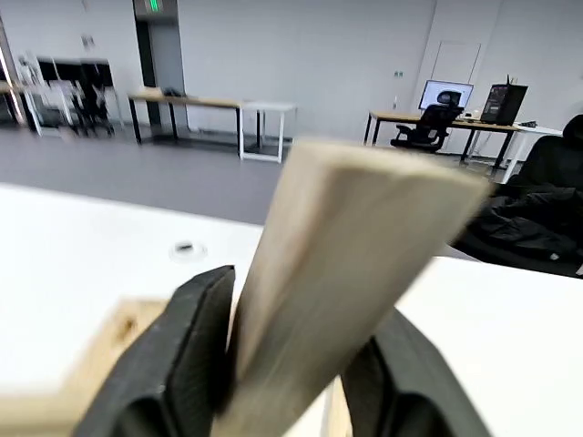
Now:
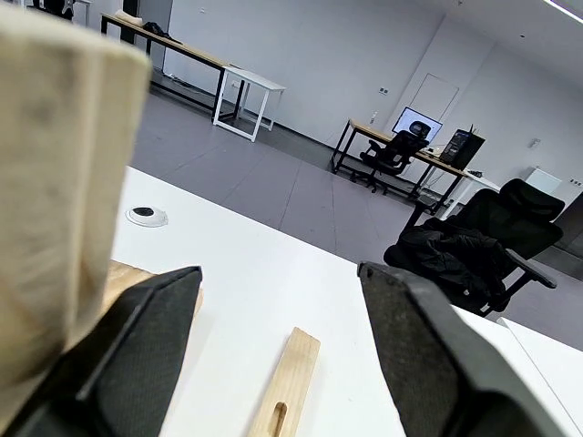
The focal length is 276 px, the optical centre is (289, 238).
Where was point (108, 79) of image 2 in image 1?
moved
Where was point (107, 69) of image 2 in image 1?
moved
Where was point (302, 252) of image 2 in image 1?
hidden
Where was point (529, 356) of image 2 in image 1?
out of view
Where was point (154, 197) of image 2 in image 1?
[192, 234]
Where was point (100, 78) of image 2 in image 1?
moved
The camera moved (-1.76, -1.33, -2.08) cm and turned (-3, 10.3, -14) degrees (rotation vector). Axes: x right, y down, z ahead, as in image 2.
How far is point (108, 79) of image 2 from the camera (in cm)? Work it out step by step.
Match in image 1: it moved, so can't triangulate
Estimated depth ≈ 5.0 cm
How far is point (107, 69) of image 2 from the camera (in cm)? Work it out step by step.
Match in image 1: it moved, so can't triangulate
Estimated depth ≈ 4.9 cm
